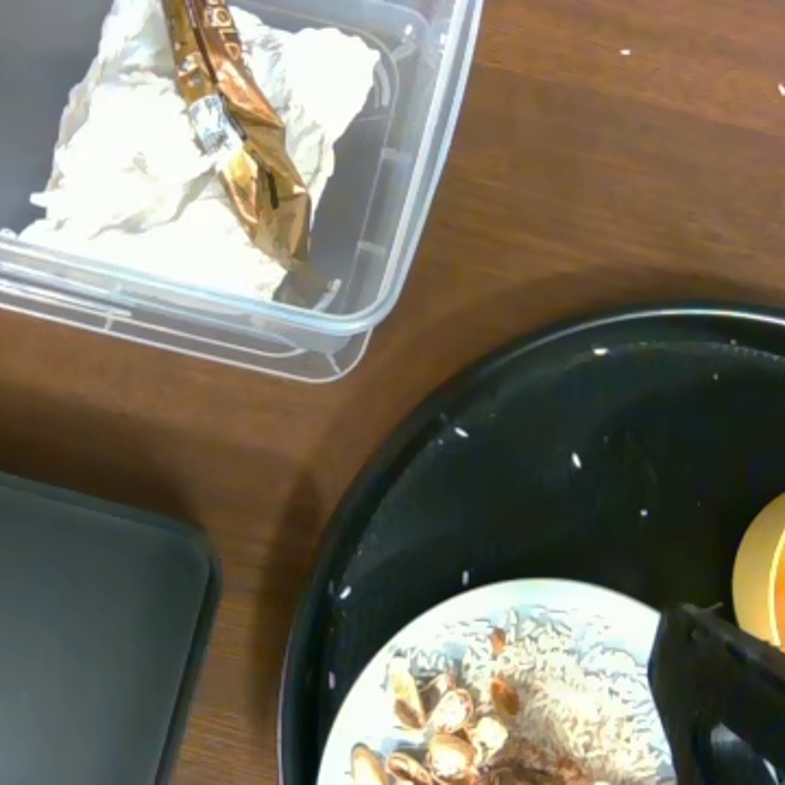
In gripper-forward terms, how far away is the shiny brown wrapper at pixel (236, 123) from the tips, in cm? 24.6 cm
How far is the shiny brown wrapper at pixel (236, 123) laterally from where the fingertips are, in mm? 32 mm to the left
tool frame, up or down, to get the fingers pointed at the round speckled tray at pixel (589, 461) down
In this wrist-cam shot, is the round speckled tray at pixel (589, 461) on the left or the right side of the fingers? right
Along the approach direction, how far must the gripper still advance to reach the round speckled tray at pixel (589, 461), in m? 0.203 m
